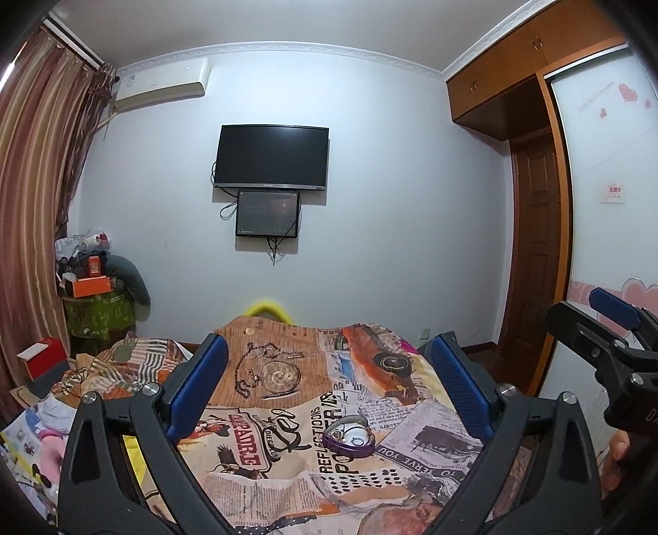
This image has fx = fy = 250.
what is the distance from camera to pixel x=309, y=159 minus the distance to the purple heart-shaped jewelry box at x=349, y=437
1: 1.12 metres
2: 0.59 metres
1: 1.12 metres
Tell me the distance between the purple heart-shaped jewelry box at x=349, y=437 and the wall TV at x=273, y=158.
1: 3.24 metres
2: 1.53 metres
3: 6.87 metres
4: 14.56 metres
2: 1.53 metres
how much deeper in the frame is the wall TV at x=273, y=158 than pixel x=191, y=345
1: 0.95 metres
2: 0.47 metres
2: 0.47 metres
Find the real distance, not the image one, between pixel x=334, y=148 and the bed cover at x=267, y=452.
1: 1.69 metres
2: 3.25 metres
1: 1.69 metres
